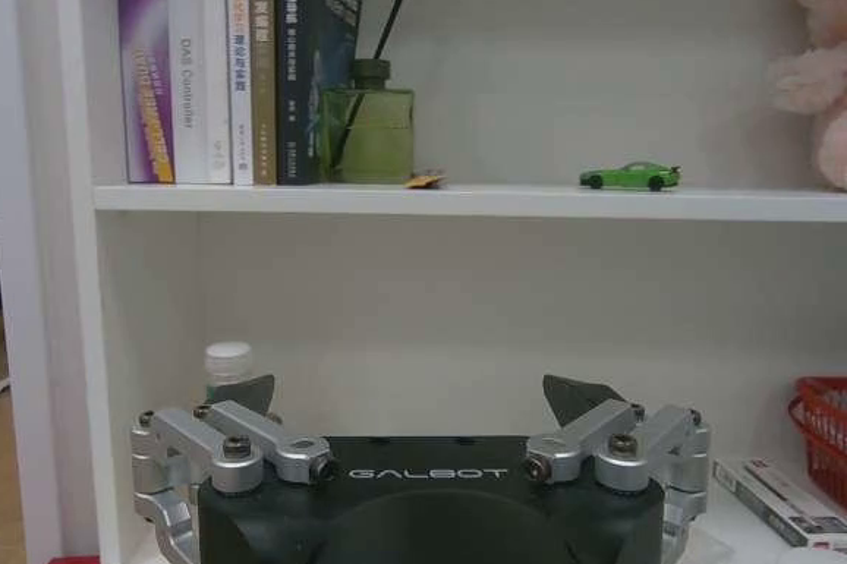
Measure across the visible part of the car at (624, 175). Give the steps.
True span ≈ 8.1 cm
Edges: (581, 174), (680, 177)
Apparent span = √((680 - 581)² + (177 - 174)²) = 99 px
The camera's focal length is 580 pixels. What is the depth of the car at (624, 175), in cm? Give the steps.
Depth = focal length · true span / apparent span = 580 · 8.1 / 99 = 47.5 cm
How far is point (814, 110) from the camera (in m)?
0.557
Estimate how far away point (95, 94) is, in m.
0.456
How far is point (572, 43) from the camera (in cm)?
64.5
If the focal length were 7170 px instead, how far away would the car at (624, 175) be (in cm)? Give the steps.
Depth = focal length · true span / apparent span = 7170 · 8.1 / 99 = 586.6 cm
